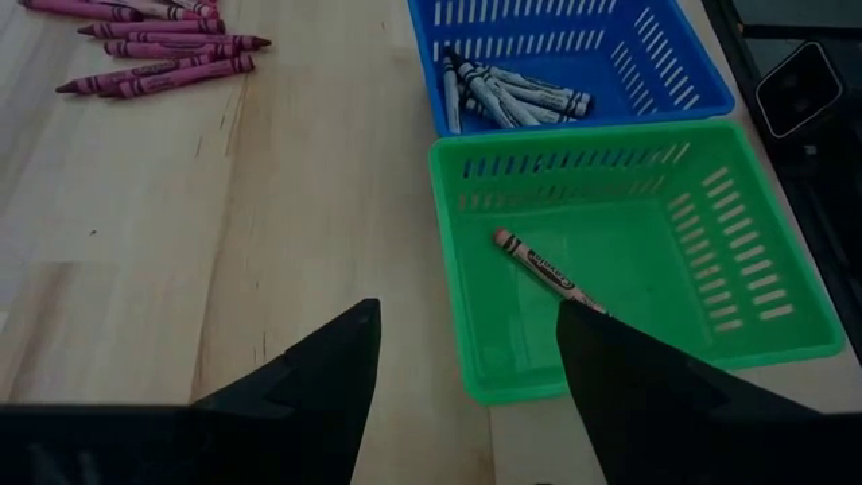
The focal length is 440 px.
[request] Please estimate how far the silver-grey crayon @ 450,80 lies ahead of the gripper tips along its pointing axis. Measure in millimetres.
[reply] Approx. 186 millimetres.
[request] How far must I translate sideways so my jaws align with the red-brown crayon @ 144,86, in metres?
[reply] I'd say 0.187 metres to the left.
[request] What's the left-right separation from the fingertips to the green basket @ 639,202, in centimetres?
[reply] Just about 10.7 centimetres to the right.
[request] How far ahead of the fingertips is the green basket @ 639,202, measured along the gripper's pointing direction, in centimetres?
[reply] Estimated 14.7 centimetres.
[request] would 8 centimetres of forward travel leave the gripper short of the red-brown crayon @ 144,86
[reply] yes
